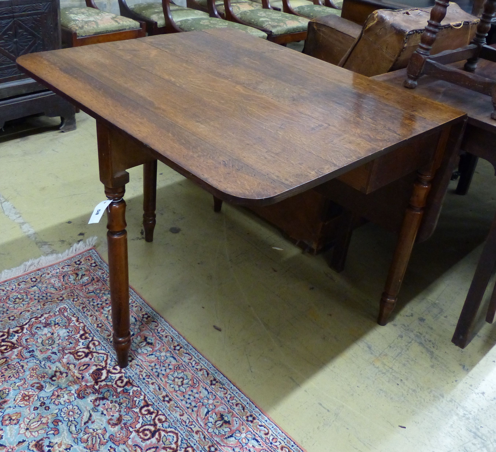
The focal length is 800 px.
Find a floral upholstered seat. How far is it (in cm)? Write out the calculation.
Position in the image: (216, 24)
Endpoints: (175, 22), (266, 33)
Size in the image = √((266 − 175)² + (33 − 22)²) = 92 px
Physical size ≈ 48.0 cm
Distance from the camera = focal length × physical size ÷ size in the image = 800 × 48.0 ÷ 92 = 417.4 cm
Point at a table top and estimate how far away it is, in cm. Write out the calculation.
Position in the image: (239, 108)
Endpoints: (21, 67), (458, 119)
Size in the image = √((458 − 21)² + (119 − 67)²) = 440 px
Physical size ≈ 122.1 cm
Distance from the camera = focal length × physical size ÷ size in the image = 800 × 122.1 ÷ 440 = 222.0 cm
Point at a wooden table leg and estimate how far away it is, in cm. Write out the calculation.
Position in the image: (414, 220)
Endpoints: (377, 322), (449, 129)
Size in the image = √((449 − 377)² + (322 − 129)²) = 206 px
Physical size ≈ 64.0 cm
Distance from the camera = focal length × physical size ÷ size in the image = 800 × 64.0 ÷ 206 = 248.5 cm
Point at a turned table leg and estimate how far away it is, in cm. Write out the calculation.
Position in the image: (118, 273)
Endpoints: (114, 188), (123, 367)
Size in the image = √((123 − 114)² + (367 − 188)²) = 179 px
Physical size ≈ 51.3 cm
Distance from the camera = focal length × physical size ÷ size in the image = 800 × 51.3 ÷ 179 = 229.3 cm
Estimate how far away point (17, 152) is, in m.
3.553
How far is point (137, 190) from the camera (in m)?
3.348
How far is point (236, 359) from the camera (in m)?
2.524
